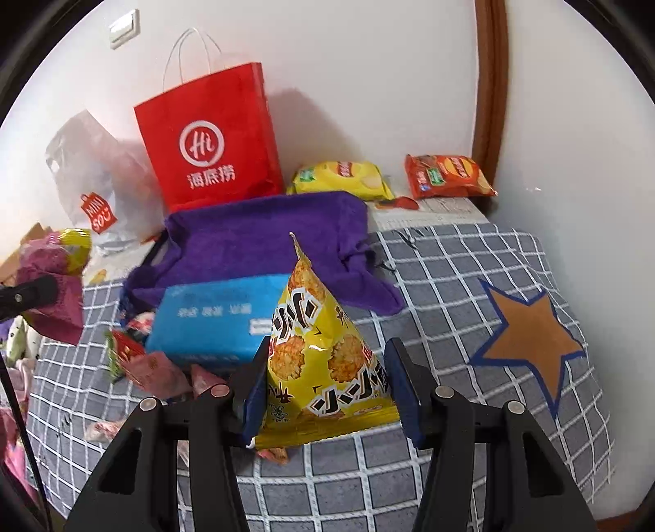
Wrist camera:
(1) Is the surface at x=251, y=172 at a shallower depth than the surface at x=319, y=468?
Solution: nope
(2) what is distance of the surface at x=441, y=186 to the camera
Solution: The camera is 43.7 centimetres from the surface at x=441, y=186.
(3) Is it the case that the surface at x=485, y=150 lies farther from the camera than the surface at x=181, y=349?
Solution: yep
(4) Hey, which is nearer the camera, the surface at x=401, y=190 or the surface at x=423, y=213?
Solution: The surface at x=423, y=213, by the look of it.
(5) Now find how far the surface at x=441, y=186 is from the surface at x=319, y=468.
Solution: Straight line: 48.7 centimetres.
